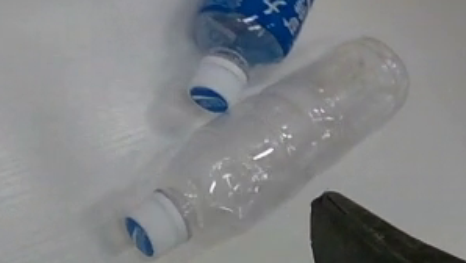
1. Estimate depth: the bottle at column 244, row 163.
Along the camera's viewing axis, the bottle at column 244, row 163 is 33.1 cm out.
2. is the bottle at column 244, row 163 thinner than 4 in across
Yes
